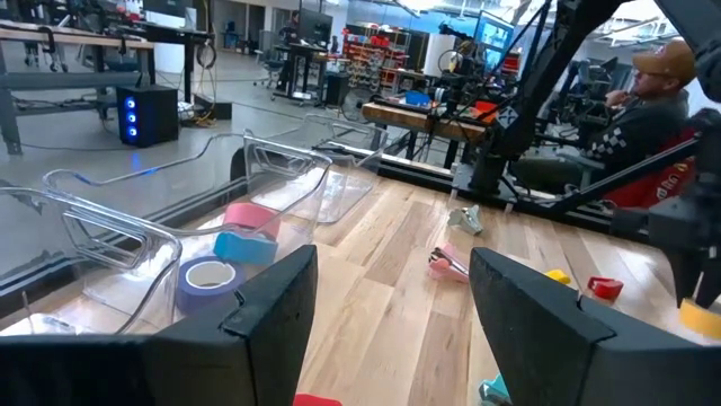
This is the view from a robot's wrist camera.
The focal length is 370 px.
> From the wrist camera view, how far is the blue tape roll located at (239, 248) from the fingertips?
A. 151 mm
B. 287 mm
B
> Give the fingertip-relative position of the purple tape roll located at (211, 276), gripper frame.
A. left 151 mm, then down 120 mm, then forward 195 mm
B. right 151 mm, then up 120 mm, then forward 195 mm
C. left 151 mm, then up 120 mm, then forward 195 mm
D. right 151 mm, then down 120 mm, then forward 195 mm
A
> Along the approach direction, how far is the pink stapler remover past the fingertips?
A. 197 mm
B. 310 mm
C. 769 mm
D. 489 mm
B
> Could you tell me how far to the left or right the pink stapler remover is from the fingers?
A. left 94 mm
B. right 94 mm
B
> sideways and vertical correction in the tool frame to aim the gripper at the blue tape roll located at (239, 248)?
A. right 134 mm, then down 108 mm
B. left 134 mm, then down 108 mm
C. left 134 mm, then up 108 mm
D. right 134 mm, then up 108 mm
B
